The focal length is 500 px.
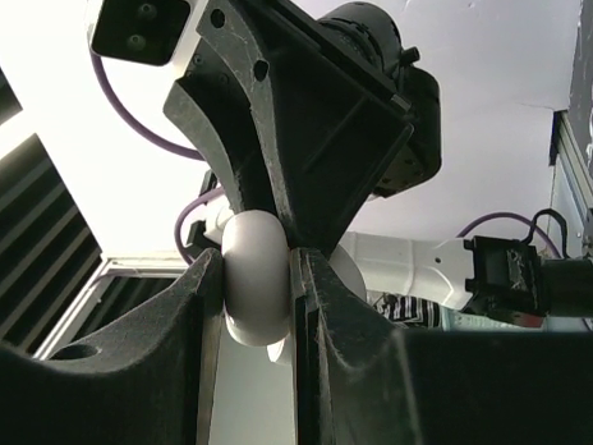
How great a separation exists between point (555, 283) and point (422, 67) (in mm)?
361

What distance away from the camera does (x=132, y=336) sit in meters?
0.079

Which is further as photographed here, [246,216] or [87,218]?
[87,218]

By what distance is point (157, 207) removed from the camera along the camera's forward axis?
1031 mm

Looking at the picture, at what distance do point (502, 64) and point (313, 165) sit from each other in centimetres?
61.6

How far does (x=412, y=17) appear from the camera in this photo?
2.229 ft

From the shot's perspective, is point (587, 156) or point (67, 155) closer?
point (587, 156)

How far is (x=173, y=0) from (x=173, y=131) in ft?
2.258

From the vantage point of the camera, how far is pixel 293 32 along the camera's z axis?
0.673 feet

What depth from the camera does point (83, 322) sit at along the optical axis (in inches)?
39.08

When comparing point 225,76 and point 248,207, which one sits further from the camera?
point 225,76

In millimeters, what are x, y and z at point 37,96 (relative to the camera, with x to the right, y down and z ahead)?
(-479, -233, 905)

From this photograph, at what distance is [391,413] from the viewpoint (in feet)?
0.143

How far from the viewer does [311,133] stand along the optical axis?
19.1 centimetres

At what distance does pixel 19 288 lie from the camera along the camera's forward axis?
2398mm

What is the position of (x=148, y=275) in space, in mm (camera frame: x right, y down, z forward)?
(-336, 120, 1143)

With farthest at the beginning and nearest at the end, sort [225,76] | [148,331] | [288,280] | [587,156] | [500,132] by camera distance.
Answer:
[500,132], [587,156], [225,76], [288,280], [148,331]

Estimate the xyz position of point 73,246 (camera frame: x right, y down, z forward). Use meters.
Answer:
(-1.192, 0.125, 2.663)

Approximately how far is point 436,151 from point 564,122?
1.610 feet

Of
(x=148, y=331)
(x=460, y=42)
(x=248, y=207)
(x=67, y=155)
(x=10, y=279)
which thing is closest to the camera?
(x=148, y=331)

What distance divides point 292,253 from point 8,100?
9.327 feet

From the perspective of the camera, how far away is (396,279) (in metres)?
0.529

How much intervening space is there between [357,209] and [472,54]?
1.977 feet
